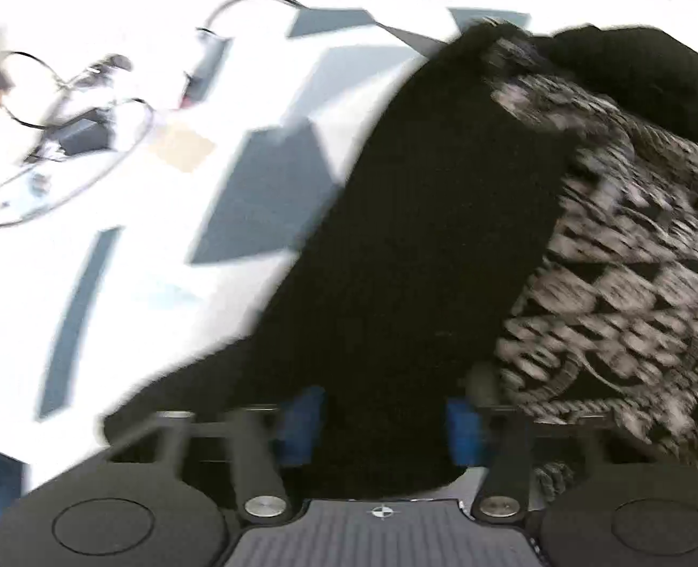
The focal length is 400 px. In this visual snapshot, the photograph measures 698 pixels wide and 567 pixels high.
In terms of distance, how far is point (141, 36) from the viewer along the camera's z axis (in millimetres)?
405

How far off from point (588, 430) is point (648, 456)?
0.057ft

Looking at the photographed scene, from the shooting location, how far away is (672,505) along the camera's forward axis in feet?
0.14

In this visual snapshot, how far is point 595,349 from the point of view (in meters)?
0.14

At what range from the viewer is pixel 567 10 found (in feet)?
1.19

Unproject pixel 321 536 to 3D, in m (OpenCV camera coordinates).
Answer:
(-0.005, 0.039, 0.053)

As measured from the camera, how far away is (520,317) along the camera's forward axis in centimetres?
15.7

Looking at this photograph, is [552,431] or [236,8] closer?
[552,431]

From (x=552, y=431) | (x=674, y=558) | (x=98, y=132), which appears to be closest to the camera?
(x=674, y=558)

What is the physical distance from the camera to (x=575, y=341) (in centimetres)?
14.7

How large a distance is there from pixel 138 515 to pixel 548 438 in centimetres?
8.6

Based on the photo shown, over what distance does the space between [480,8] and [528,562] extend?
533 mm

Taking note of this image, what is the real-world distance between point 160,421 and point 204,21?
50.0 centimetres

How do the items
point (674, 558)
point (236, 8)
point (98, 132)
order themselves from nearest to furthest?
point (674, 558)
point (98, 132)
point (236, 8)

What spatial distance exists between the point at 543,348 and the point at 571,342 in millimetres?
13

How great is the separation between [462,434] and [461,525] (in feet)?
0.13

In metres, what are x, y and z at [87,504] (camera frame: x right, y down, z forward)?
(-0.048, 0.038, 0.052)

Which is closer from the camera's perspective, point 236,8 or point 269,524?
point 269,524

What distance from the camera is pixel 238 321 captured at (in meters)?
0.20

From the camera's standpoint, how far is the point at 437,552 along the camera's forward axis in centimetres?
4.8

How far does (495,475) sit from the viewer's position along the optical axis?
6.6 cm

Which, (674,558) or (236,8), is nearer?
(674,558)

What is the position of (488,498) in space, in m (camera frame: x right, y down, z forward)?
(0.024, 0.038, 0.060)
